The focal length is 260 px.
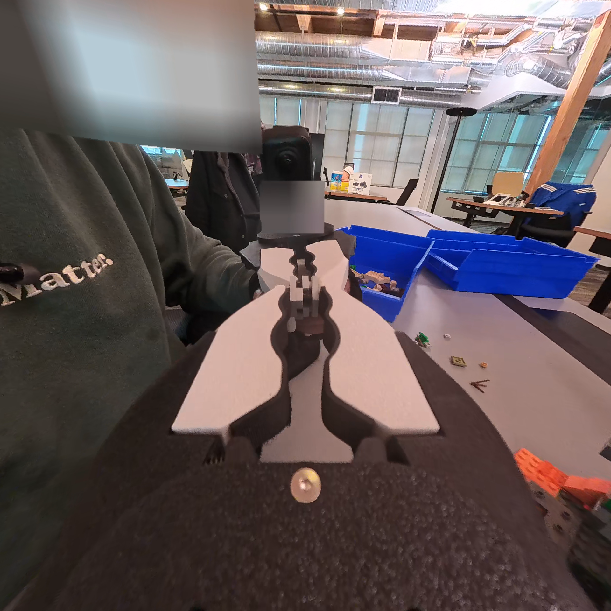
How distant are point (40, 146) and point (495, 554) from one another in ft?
1.013

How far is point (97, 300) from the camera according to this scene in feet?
0.649

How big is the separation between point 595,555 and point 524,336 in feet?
1.103

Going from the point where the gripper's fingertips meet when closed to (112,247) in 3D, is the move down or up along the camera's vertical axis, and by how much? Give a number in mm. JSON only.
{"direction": "up", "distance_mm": 43}

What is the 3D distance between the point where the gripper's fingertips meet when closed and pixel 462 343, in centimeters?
35.6

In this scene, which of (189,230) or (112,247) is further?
(189,230)

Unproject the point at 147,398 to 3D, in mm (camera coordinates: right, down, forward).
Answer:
(-44, 26, 71)

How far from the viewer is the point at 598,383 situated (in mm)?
338

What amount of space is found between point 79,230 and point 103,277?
0.037 meters

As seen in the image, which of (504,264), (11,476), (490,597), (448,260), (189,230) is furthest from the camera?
(448,260)

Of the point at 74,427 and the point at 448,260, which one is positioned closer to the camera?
the point at 74,427

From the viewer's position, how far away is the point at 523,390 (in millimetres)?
313

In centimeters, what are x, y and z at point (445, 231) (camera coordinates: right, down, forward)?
(39.6, -20.9, 72.6)

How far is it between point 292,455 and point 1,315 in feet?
0.709

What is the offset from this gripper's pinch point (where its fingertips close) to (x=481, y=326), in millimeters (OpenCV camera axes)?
(311, 46, 307)

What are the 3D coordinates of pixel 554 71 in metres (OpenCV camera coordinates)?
(3.691, -3.469, 3.805)

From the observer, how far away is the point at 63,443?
0.167m

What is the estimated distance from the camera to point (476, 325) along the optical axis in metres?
0.457

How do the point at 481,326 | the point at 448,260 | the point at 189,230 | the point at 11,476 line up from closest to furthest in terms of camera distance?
1. the point at 11,476
2. the point at 189,230
3. the point at 481,326
4. the point at 448,260

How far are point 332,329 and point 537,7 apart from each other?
14.879 ft

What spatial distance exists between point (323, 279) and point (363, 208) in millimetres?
1539

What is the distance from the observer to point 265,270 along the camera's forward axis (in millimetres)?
173

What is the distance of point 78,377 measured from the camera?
0.591 ft

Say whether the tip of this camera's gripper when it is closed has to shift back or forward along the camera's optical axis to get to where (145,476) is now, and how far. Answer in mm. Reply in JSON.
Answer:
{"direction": "back", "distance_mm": 90}

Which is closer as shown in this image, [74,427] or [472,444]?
[472,444]

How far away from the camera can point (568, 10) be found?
259.4cm

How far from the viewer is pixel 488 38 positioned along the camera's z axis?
13.140 feet
